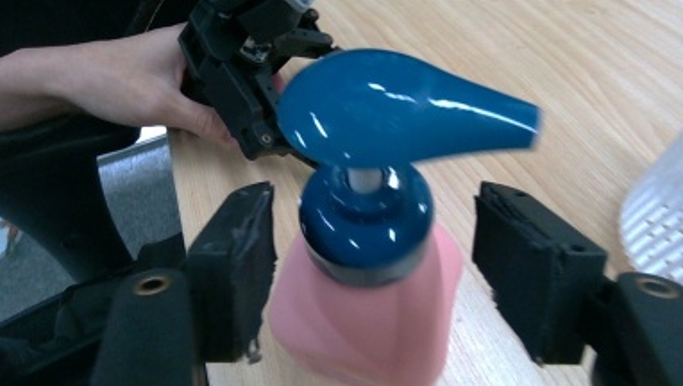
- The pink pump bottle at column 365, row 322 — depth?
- It's roughly 12.3 centimetres from the lens.
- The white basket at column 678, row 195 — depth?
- It's roughly 17.6 centimetres from the lens.
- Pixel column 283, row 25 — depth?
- It's roughly 20.9 centimetres from the lens.
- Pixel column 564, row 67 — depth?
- It's roughly 32.0 centimetres from the lens.
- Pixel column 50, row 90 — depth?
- It's roughly 23.9 centimetres from the lens.
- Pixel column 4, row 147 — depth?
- It's roughly 26.4 centimetres from the lens.
